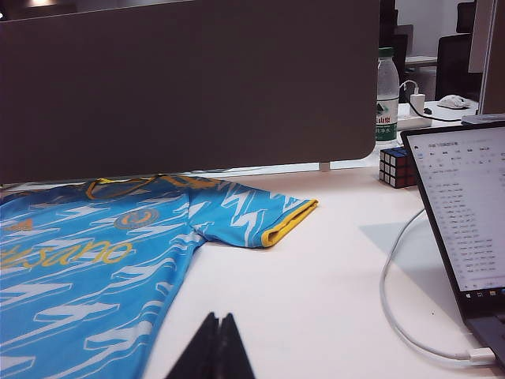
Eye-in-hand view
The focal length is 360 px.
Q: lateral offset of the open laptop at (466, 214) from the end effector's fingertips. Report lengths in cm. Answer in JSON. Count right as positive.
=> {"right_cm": 21.7}
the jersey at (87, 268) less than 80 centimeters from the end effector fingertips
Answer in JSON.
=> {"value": true}
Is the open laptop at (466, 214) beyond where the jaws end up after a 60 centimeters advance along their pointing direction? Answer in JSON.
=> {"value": false}
